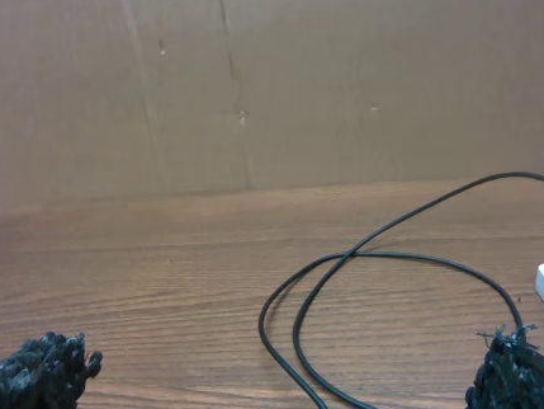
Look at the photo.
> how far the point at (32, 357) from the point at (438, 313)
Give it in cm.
34.4
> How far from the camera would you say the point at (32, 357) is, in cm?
7.7
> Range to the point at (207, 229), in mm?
563
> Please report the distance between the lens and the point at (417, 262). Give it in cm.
42.6
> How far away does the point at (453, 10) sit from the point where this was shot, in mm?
512
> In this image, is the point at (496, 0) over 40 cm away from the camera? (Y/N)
Y
